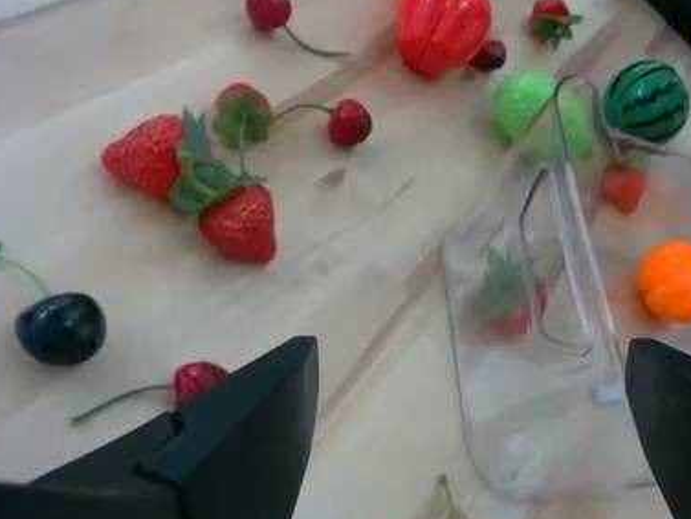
[request] In the tool frame, what is the left/right and up/down move toward the red cherry seen at (266, 2)?
a: 9 cm left / 8 cm down
b: 9 cm left / 8 cm up
c: 9 cm right / 8 cm up
d: 9 cm right / 8 cm down
[reply] b
[request] displacement to the red strawberry seen at (142, 158), fingertip origin, gripper axes
a: 12 cm left / 1 cm up / 13 cm forward
b: 12 cm right / 1 cm up / 13 cm forward
[reply] a
[request] Would you say the dark cherry seen at (59, 327) is left or right of the gripper?
a: right
b: left
[reply] b
[request] How far forward of the tool tip is the dark cherry seen at (59, 327), along the tool axis?
a: 29 cm
b: 8 cm
c: 15 cm
[reply] b
